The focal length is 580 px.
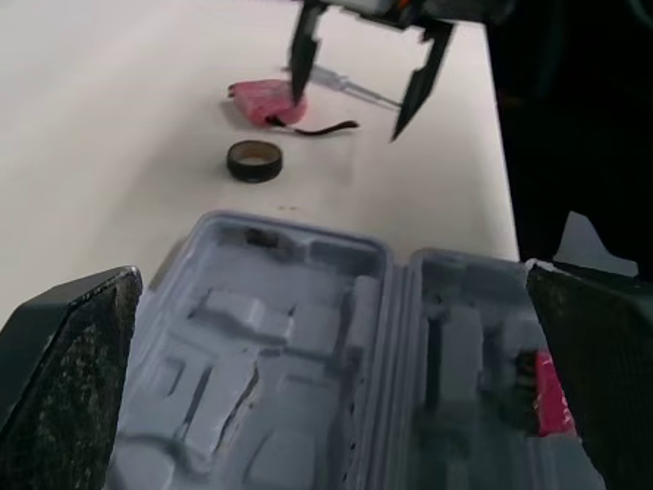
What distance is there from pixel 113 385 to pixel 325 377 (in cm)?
19.8

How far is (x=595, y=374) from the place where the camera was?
86 mm

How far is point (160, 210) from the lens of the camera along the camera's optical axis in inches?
14.70

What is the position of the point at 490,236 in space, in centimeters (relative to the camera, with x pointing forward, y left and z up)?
(38.3, -10.5, 0.6)

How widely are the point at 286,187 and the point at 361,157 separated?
0.241 ft

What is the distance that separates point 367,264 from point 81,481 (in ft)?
0.90

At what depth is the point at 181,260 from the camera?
12.73 inches

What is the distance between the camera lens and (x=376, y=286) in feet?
1.04

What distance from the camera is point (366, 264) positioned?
1.117 feet

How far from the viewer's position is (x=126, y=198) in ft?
1.25

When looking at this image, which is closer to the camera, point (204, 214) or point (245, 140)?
point (204, 214)

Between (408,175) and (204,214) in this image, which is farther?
(408,175)

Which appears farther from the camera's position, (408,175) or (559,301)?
(408,175)

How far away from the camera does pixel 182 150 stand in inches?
17.18

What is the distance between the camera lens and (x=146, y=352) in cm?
27.5

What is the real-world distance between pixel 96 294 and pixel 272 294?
238 mm

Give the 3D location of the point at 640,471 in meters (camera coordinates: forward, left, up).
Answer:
(0.076, -0.039, -0.028)

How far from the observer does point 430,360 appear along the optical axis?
28.4 centimetres

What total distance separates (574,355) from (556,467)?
0.580 feet

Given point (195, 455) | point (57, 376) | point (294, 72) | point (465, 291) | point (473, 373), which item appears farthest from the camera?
point (294, 72)

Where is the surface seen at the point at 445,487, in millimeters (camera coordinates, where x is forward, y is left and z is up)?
(240, -47, -97)

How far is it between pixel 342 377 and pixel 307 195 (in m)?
0.16

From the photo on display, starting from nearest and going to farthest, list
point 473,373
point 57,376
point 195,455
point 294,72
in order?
point 57,376 < point 195,455 < point 473,373 < point 294,72
